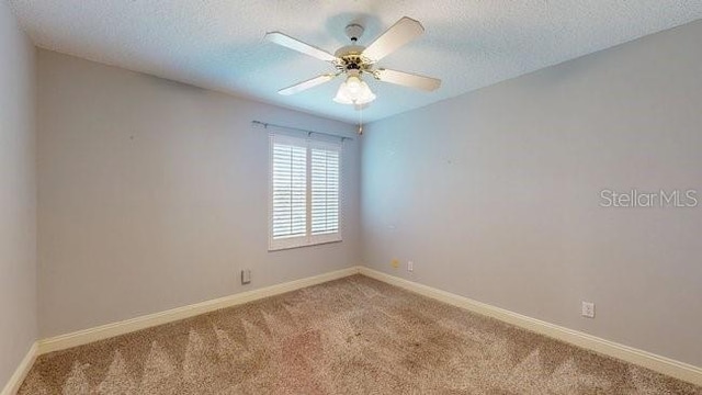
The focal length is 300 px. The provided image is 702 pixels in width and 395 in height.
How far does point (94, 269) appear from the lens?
2555 mm

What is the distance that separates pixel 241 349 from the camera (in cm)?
242

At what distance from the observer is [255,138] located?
11.6 ft

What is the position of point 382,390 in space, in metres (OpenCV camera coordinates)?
(0.20, 1.25, 1.94)

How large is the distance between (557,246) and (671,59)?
5.06 feet

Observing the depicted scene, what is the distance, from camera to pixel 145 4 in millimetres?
1815

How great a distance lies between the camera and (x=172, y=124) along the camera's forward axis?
296cm

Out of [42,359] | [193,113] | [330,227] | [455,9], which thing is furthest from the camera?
[330,227]

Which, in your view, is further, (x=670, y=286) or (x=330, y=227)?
(x=330, y=227)

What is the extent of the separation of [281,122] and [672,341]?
4036 millimetres

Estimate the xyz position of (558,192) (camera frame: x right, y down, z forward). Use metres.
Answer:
(1.82, -0.04, 2.62)

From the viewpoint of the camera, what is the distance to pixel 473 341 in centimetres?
256

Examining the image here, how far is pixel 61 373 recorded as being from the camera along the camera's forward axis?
208 centimetres

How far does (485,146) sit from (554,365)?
2024mm

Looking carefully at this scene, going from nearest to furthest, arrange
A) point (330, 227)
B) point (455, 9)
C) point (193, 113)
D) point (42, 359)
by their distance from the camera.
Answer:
1. point (455, 9)
2. point (42, 359)
3. point (193, 113)
4. point (330, 227)

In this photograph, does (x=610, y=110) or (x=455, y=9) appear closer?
(x=455, y=9)

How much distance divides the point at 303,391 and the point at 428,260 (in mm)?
2222

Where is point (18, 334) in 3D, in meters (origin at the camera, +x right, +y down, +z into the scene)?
(-2.18, 0.89, 1.96)

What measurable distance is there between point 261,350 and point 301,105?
272cm

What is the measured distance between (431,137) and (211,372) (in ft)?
10.5

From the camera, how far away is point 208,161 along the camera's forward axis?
10.5ft

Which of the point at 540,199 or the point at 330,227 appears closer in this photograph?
the point at 540,199

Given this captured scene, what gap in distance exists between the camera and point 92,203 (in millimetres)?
2547
